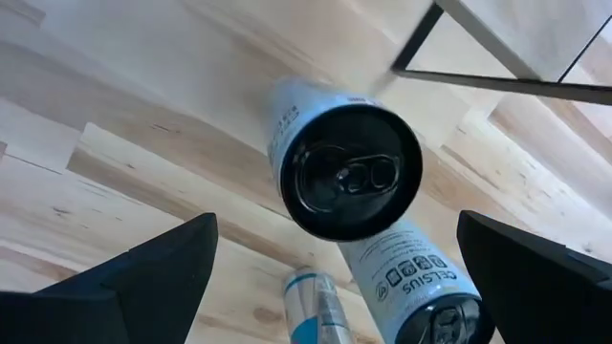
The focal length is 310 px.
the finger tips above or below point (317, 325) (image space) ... above
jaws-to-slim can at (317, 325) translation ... left by 3 millimetres, down by 142 millimetres and forward by 94 millimetres
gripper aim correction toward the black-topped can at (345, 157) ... right by 4 millimetres and up by 22 millimetres
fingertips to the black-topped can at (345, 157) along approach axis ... 14 millimetres
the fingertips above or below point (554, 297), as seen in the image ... above
